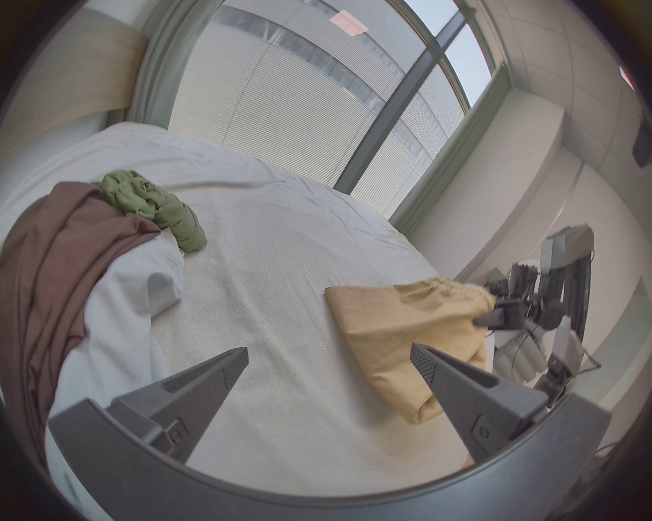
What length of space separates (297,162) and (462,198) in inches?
69.50

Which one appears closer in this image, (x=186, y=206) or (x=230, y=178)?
(x=186, y=206)

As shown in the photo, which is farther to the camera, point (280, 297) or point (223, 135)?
point (223, 135)

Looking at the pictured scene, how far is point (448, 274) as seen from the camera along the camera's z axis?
1.700 metres

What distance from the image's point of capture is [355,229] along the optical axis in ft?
2.462

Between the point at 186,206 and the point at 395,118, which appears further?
the point at 395,118

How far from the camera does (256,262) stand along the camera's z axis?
30.3cm

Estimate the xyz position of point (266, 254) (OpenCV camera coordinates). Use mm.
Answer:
(-117, -11, 332)

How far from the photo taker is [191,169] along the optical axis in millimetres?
410

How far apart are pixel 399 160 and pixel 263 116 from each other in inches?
47.25

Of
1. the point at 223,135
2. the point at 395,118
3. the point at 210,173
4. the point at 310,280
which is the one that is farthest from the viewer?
the point at 395,118

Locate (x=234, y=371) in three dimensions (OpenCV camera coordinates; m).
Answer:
(-0.046, 0.056, 0.073)

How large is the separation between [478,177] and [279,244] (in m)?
2.246

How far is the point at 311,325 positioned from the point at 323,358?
0.055 metres

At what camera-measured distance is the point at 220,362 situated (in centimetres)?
6.8

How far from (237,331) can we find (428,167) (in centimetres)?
208.2

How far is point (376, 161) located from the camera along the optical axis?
1.355 m

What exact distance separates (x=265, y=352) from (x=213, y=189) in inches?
16.87

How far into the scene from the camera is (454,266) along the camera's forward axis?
165.9cm

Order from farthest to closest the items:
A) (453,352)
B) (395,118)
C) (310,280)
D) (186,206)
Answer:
1. (395,118)
2. (310,280)
3. (186,206)
4. (453,352)

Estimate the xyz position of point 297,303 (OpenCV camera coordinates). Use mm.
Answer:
(-47, 71, 286)

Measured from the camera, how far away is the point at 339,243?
1.795ft

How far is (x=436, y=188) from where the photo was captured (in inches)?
65.16
